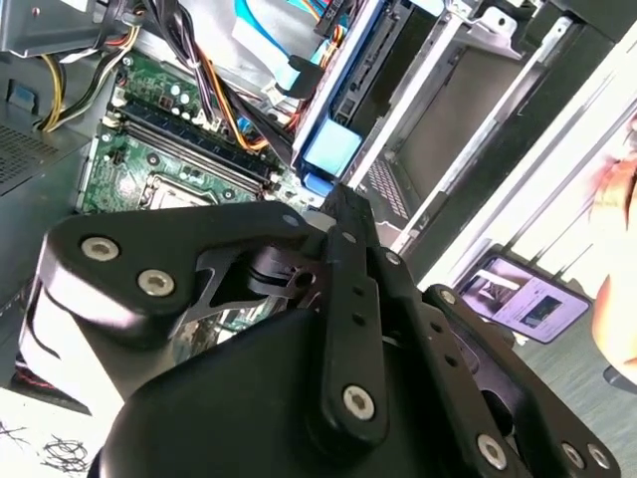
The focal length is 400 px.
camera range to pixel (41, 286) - 3 inches
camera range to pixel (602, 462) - 3 inches
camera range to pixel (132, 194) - 15 inches
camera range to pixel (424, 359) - 3 inches
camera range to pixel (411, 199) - 12 inches
